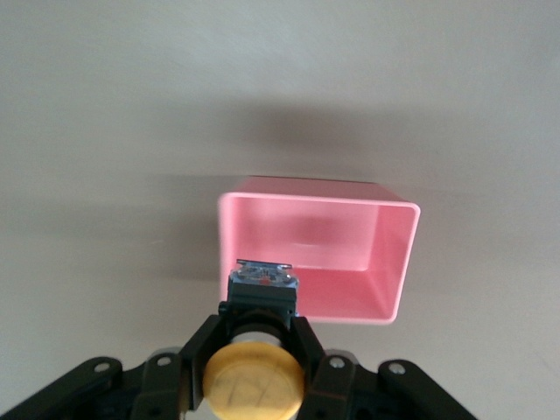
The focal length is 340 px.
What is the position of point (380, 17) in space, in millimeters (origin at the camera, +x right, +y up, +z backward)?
(76, 150, -260)

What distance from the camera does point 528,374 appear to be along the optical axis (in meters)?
0.40

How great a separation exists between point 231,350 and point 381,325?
0.942 feet

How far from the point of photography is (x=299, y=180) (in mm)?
302

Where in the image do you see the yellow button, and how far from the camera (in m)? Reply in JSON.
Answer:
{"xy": [253, 380], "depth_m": 0.124}

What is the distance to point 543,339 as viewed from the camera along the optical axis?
14.91 inches

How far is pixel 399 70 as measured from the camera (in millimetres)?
274

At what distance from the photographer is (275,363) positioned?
12.4cm

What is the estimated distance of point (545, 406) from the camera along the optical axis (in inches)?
16.41

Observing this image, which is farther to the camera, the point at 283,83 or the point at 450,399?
the point at 283,83

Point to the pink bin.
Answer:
(350,205)

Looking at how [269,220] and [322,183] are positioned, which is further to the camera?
[269,220]

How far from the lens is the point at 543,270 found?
1.133 ft

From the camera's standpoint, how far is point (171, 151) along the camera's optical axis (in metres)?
0.30

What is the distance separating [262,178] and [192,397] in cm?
21.8

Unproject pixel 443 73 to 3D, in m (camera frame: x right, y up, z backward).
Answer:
(0.132, 0.113, -0.275)

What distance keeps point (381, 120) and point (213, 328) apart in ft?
0.74

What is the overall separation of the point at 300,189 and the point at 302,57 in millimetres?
106
